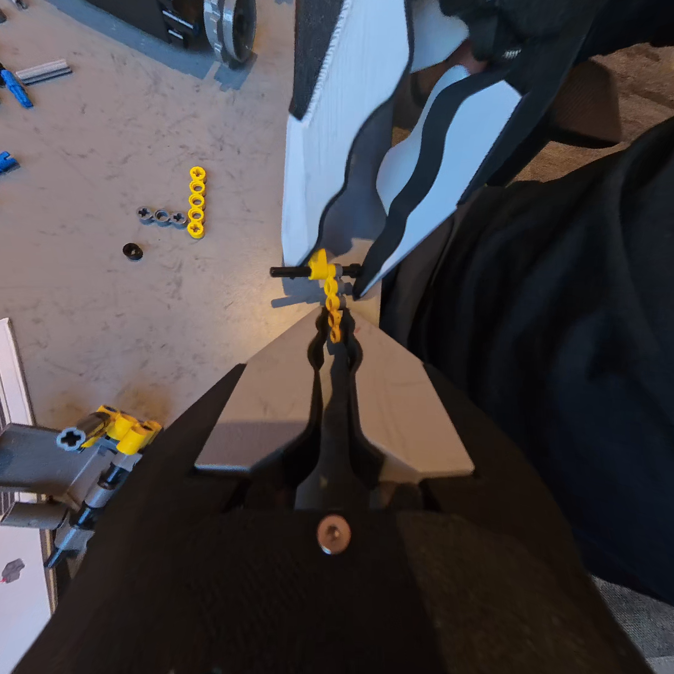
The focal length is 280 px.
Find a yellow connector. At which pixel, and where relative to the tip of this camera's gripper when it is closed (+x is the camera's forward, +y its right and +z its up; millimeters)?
(320,265), offset (-18, -8, 19)

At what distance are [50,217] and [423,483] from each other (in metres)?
0.197

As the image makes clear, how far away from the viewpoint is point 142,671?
0.120ft

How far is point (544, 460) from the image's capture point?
0.169 metres

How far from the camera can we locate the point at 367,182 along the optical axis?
6.99 inches

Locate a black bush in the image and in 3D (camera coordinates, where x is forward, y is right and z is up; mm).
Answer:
(132,251), at (143, -103, 43)

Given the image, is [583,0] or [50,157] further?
[50,157]

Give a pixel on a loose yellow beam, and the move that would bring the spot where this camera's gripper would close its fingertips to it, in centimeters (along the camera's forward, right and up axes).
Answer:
[197, 202], offset (0.1, -7.6, 5.8)

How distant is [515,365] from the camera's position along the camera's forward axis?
17.9 centimetres

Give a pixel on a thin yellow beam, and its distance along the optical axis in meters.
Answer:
(332, 302), 0.138 meters

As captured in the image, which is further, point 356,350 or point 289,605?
point 356,350

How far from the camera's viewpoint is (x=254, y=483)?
0.062 m

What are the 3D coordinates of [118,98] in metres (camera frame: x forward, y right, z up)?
(0.154, -0.119, 0.130)

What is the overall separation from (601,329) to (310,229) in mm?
156

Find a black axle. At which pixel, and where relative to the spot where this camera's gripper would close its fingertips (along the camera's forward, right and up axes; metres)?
[288,271], offset (-0.022, -0.022, 0.015)

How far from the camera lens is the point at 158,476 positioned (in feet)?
0.205

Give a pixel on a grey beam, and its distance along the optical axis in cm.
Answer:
(162,216), 14.8 cm

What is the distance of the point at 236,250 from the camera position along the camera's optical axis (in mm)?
153

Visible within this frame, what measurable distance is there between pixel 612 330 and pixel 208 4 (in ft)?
0.847

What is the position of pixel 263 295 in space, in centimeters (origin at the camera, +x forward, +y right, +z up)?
(15.3, -3.9, 2.2)

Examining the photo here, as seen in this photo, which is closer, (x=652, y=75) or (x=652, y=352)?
(x=652, y=352)

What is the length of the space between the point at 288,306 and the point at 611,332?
0.167m

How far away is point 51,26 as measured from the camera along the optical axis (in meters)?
0.152
